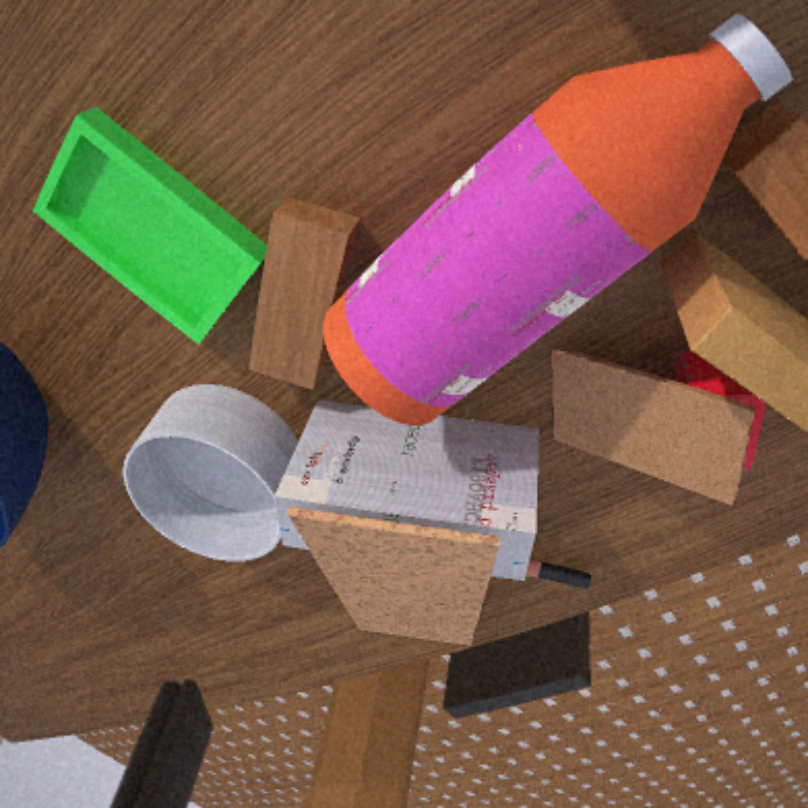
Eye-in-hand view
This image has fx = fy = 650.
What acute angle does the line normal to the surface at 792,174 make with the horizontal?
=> around 90 degrees
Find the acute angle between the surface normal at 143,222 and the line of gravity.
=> around 0 degrees
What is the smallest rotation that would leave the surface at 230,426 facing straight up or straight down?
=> around 89 degrees
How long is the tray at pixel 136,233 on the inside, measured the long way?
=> around 101 mm
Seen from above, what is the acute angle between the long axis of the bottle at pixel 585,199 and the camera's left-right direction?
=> around 49 degrees
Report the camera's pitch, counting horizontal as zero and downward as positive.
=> around 52 degrees
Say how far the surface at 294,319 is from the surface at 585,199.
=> around 150 mm
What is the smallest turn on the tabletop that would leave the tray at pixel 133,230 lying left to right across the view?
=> around 40 degrees
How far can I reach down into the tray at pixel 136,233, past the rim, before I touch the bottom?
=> around 9 mm
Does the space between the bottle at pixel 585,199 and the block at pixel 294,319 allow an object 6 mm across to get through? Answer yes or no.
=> no
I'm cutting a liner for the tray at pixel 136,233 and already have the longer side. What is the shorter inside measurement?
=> around 48 mm
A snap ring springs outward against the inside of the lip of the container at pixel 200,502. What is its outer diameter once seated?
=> around 94 mm
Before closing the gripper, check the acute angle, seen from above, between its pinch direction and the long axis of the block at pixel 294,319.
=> around 72 degrees
